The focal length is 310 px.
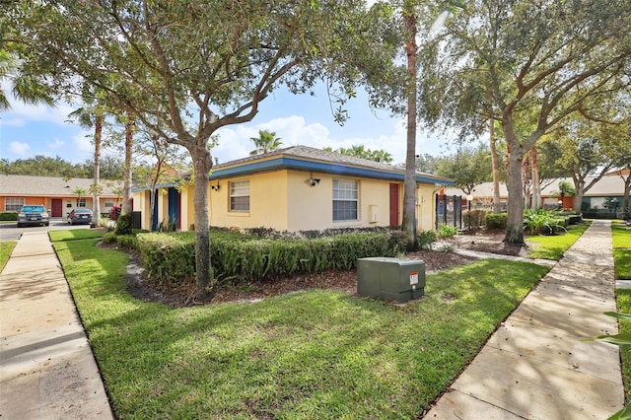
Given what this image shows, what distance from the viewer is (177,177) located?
42.4 ft

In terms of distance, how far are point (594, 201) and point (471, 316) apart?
151 ft

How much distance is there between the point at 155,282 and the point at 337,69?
19.6ft

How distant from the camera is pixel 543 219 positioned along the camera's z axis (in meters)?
15.9

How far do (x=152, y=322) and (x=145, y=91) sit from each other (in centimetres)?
510

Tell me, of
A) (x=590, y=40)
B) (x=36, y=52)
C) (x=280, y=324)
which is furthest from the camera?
(x=590, y=40)

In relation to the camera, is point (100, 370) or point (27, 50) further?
point (27, 50)

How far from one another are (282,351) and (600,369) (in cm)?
344

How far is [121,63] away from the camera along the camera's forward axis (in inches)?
237

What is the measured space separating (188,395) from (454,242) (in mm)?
12970

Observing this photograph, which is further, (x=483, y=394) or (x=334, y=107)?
(x=334, y=107)

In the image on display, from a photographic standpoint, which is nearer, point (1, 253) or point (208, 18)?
point (208, 18)

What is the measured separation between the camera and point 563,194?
3847cm

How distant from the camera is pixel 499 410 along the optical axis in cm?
261

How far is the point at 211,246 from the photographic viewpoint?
22.0 feet

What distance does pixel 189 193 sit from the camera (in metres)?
14.5

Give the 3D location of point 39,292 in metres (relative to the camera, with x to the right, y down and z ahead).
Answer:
(-5.65, 1.69, 6.29)

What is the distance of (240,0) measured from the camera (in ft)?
13.3

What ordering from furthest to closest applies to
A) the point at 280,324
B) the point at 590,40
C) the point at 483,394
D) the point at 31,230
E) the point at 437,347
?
1. the point at 31,230
2. the point at 590,40
3. the point at 280,324
4. the point at 437,347
5. the point at 483,394

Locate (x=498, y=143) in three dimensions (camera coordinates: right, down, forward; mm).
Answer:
(14099, -5130, 23641)

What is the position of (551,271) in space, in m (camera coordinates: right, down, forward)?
(6.20, 1.62, 8.05)

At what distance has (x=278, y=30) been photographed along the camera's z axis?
511cm

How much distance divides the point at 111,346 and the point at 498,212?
20471 mm
